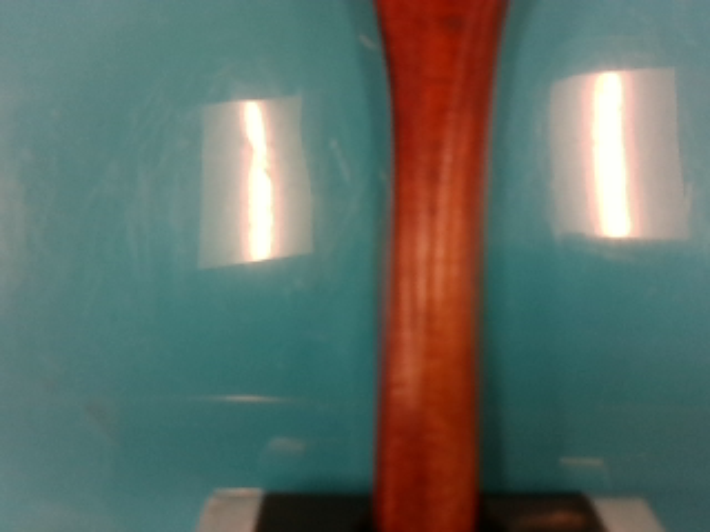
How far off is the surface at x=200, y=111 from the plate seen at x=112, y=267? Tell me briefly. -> About 0.019 m, straight-line.
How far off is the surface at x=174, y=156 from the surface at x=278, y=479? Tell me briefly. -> About 0.036 m, straight-line.
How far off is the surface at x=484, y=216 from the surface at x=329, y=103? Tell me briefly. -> About 0.021 m, straight-line.
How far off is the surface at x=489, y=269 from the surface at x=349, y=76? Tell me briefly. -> About 0.026 m, straight-line.
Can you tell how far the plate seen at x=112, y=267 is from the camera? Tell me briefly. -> Somewhere near 0.073 m.
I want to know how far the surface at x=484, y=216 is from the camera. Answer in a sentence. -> That's 0.071 m.
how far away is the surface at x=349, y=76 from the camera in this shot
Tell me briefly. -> Roughly 0.073 m.
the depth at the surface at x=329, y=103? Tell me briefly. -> Estimated at 0.073 m.
